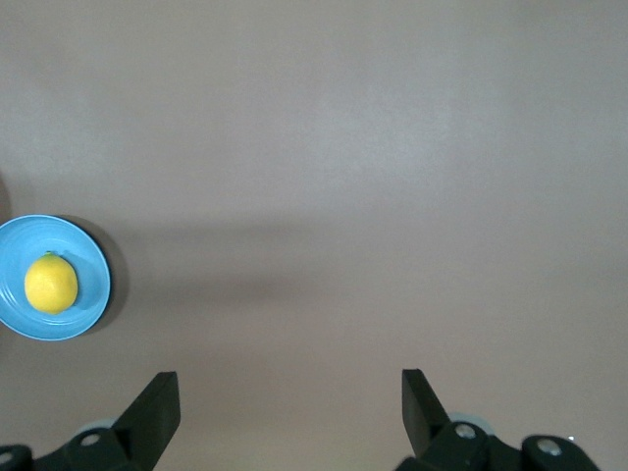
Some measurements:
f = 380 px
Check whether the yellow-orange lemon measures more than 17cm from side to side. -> No
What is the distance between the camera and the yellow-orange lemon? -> 54.0cm
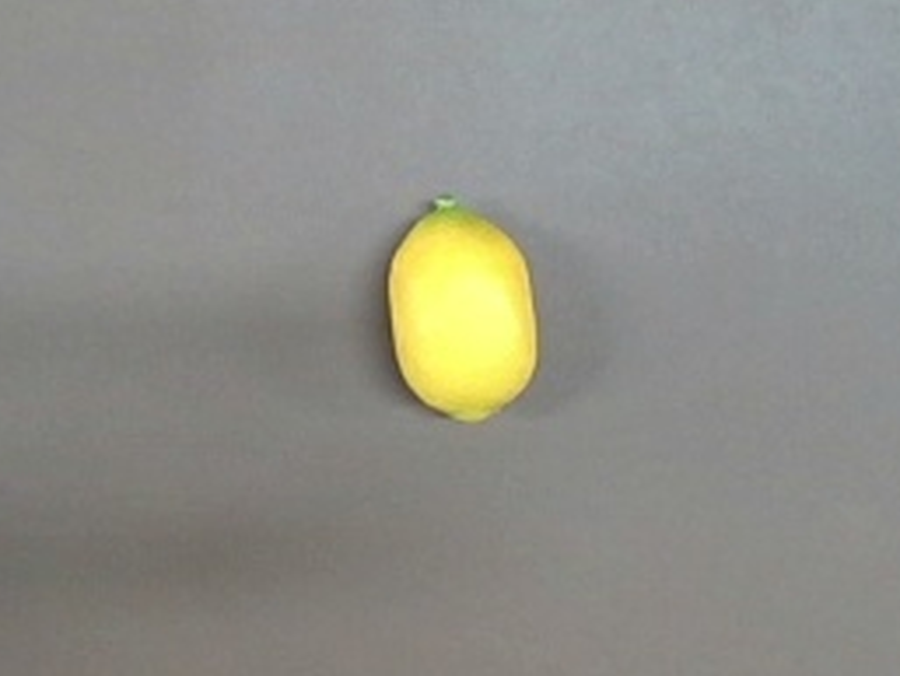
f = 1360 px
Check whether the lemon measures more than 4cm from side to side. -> Yes
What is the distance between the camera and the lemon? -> 53.7cm
